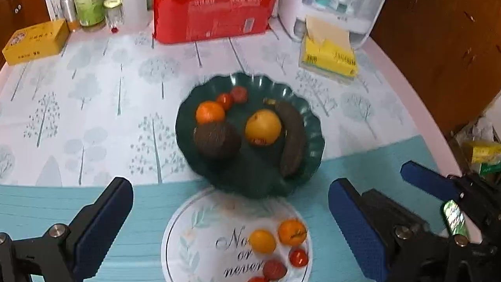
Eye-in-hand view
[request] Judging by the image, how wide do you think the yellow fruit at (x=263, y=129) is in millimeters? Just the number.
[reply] 56
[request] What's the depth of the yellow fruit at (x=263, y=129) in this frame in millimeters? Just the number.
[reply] 351
